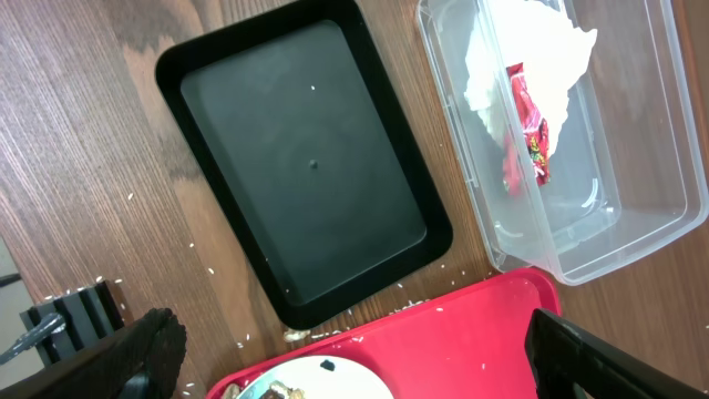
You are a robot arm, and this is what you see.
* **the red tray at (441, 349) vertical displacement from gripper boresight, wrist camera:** down by 25.4 cm
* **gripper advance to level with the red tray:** 21.6 cm
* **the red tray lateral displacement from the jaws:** right by 9.7 cm
